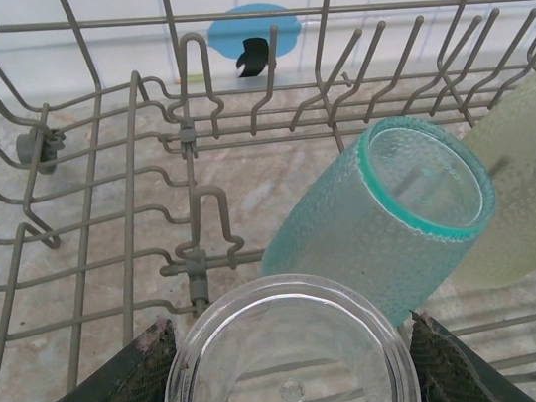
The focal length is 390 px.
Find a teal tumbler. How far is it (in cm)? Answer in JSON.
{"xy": [391, 216], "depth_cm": 12.4}
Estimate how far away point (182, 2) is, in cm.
33.7
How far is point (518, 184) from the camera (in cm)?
16.3
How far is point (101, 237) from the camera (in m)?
0.27
